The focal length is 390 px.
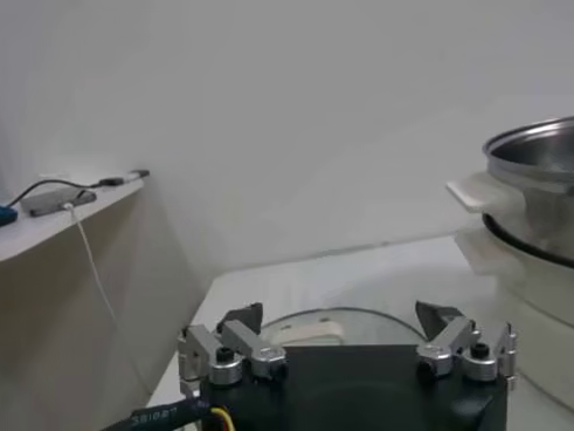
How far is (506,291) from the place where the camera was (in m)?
0.35

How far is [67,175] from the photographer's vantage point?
75.8 centimetres

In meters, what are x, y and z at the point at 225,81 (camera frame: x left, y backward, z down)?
(0.105, -0.675, -0.229)

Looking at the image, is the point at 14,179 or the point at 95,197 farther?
the point at 14,179

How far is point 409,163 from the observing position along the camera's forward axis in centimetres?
68.4

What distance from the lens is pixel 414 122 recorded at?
66.2 cm

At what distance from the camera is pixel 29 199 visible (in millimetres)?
579

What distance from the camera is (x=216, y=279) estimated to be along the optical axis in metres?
0.75

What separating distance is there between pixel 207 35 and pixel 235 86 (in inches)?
3.54

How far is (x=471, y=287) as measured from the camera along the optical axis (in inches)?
21.09

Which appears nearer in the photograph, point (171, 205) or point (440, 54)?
point (440, 54)

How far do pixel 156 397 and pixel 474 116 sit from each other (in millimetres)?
646

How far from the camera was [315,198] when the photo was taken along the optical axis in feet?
2.37

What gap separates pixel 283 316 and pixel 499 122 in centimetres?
49.4

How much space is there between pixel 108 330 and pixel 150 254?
21.5cm

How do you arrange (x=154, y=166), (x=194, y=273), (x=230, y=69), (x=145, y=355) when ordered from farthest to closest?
(x=145, y=355) → (x=194, y=273) → (x=154, y=166) → (x=230, y=69)

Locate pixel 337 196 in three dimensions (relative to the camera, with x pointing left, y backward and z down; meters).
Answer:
(-0.095, -0.717, -0.036)

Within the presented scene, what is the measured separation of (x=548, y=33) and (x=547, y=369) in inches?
21.61

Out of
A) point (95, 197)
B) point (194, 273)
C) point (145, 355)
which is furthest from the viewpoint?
point (145, 355)

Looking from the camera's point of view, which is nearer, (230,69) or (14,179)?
(230,69)

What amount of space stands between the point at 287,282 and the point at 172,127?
1.128ft

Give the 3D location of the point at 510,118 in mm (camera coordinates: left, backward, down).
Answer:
(-389, -643, -168)

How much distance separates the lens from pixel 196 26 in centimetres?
65.3
